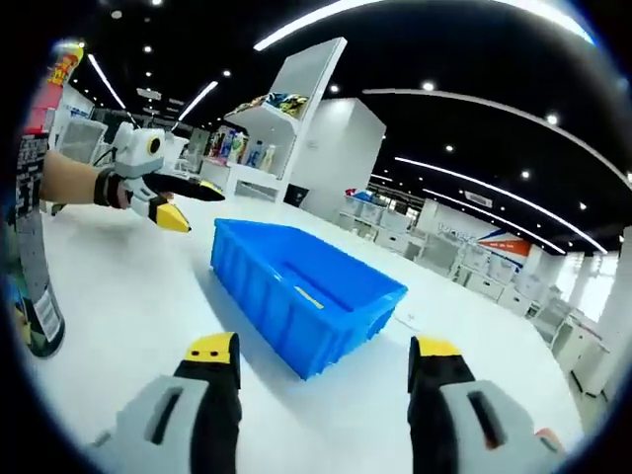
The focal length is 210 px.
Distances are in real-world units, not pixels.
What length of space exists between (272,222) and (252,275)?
1.759ft

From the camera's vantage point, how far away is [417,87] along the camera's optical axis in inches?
86.05

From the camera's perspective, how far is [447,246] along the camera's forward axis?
1.898 metres

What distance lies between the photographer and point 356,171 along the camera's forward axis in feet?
10.875

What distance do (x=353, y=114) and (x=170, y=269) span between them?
10.630 ft

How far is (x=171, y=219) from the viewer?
0.485 ft

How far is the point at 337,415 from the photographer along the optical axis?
0.406ft

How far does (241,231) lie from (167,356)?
20.1 centimetres

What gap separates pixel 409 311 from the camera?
37.1 centimetres

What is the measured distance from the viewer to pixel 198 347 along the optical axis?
74 mm

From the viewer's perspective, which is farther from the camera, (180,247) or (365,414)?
(180,247)

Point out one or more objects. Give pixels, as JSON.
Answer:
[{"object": "blue box", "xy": [301, 296]}]

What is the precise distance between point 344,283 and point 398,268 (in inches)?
17.86

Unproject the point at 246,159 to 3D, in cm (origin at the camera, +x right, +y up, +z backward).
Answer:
(-58.2, 56.7, -135.8)

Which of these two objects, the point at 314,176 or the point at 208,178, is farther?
the point at 314,176

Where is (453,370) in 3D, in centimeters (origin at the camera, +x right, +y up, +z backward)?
(5.3, -5.6, -6.1)

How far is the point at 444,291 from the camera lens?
595 millimetres

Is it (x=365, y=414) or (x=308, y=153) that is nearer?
(x=365, y=414)
